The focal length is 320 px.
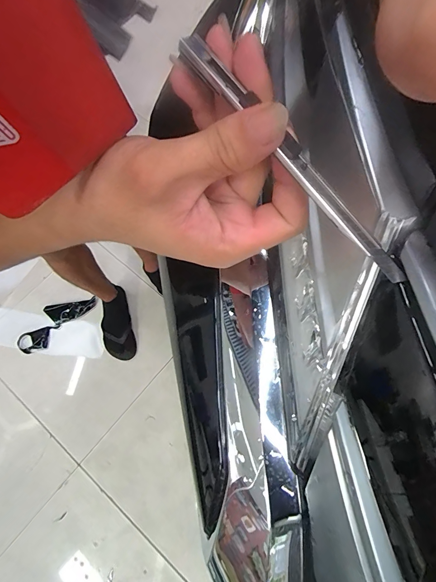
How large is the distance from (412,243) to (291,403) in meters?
0.126

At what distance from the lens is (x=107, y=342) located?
117.0 centimetres

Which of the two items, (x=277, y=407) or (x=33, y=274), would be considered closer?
(x=277, y=407)

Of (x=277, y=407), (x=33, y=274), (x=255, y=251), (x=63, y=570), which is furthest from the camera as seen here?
(x=33, y=274)

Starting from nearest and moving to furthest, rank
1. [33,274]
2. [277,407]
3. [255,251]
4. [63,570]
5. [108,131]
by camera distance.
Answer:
[108,131] → [255,251] → [277,407] → [63,570] → [33,274]

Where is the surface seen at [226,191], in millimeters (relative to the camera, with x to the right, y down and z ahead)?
(5, -55, 176)

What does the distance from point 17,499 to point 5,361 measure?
446mm

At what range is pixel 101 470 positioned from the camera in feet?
3.472

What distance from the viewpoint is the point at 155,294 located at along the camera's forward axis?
121.7 cm

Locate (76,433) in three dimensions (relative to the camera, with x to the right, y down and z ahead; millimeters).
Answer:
(-459, 461, 1036)

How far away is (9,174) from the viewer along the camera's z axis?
0.427ft

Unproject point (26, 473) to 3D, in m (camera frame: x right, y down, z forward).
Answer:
(-0.597, 0.570, 1.001)

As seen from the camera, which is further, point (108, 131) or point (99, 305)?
point (99, 305)

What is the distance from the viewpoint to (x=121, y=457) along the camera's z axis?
1.080m

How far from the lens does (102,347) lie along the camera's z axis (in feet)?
3.836

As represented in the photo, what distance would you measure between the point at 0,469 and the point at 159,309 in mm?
701

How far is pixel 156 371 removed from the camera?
3.629ft

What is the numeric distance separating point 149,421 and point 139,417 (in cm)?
3.4

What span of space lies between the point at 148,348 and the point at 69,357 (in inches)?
11.45

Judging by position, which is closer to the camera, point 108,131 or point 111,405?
point 108,131

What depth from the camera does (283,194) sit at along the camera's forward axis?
0.166 metres

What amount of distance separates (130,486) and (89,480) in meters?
0.132

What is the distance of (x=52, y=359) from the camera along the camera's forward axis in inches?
45.18
